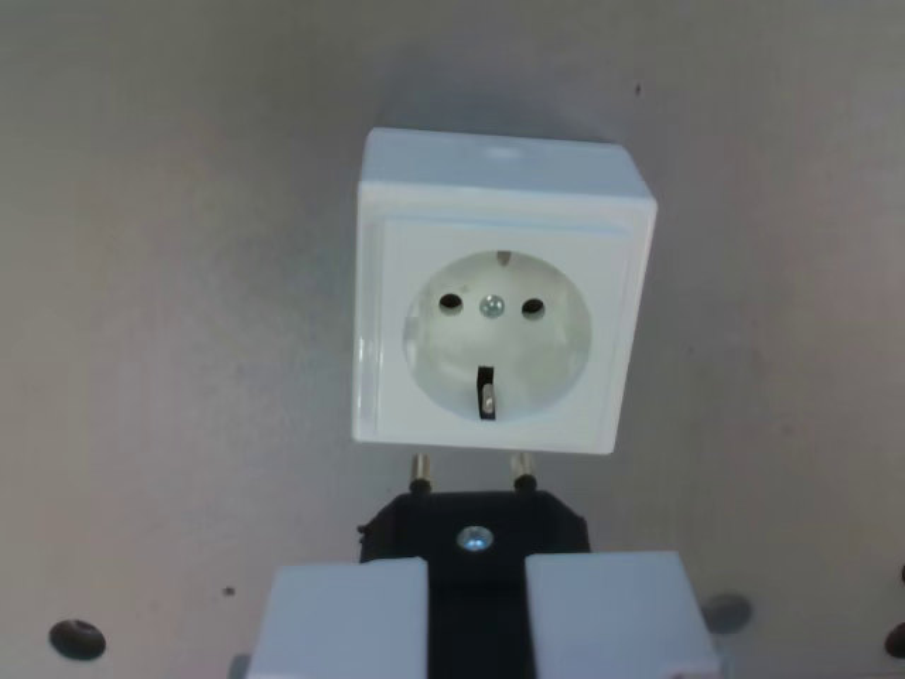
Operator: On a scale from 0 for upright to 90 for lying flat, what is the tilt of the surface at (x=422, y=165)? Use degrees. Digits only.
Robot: 2
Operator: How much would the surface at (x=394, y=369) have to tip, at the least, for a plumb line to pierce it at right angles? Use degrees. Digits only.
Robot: 1
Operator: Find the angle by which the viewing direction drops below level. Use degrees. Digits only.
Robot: 65
